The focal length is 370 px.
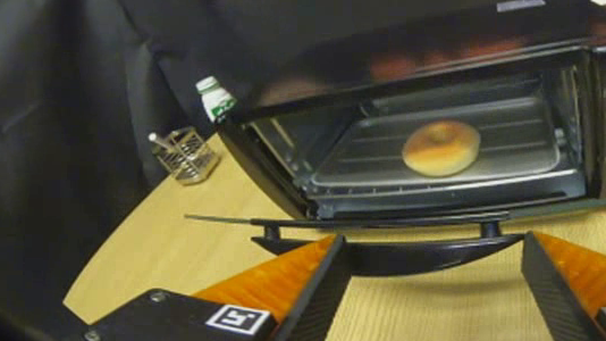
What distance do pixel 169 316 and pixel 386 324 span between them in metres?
0.23

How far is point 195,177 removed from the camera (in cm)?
78.1

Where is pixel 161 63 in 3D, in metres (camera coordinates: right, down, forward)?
(-0.481, -0.356, 1.101)

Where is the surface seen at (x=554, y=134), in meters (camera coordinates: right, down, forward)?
(0.209, -0.030, 0.260)

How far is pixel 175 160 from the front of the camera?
76.9cm

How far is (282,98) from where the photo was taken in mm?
299

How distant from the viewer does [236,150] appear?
333mm

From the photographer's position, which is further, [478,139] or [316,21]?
[316,21]

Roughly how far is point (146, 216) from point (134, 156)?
42.8 cm

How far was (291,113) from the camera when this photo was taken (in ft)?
0.95

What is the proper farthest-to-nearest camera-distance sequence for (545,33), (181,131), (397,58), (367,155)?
(181,131) > (367,155) > (397,58) > (545,33)

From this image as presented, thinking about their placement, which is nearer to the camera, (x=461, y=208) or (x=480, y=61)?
(x=480, y=61)

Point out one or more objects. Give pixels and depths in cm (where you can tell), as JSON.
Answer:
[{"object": "tray", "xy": [378, 160], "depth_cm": 36.6}, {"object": "bottle", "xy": [216, 97], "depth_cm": 67.1}, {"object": "round bun", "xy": [442, 147], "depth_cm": 30.7}, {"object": "toaster oven", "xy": [470, 104], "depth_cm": 39.1}, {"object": "wire holder", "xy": [187, 152]}]

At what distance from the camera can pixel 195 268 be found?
0.49 m

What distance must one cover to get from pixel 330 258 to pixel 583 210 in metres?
0.25

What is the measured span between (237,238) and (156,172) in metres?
0.74

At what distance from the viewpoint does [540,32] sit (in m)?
0.21

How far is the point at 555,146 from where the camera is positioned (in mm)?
247
